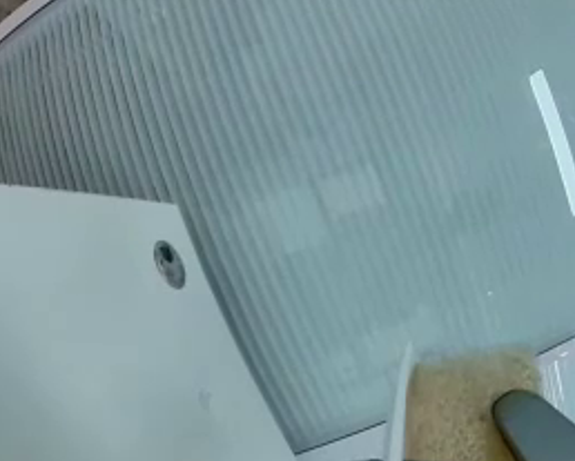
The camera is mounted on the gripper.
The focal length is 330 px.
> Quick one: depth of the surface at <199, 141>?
589 mm, roughly.
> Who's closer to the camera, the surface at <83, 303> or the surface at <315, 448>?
The surface at <83, 303> is the nearer one.
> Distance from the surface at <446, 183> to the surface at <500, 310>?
approx 253 mm
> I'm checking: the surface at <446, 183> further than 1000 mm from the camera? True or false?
False.
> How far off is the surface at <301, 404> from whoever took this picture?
I'd estimate 559 mm.
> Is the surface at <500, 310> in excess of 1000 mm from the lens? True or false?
False.
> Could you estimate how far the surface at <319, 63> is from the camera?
About 561 mm from the camera.
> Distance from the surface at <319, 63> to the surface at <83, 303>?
496 mm
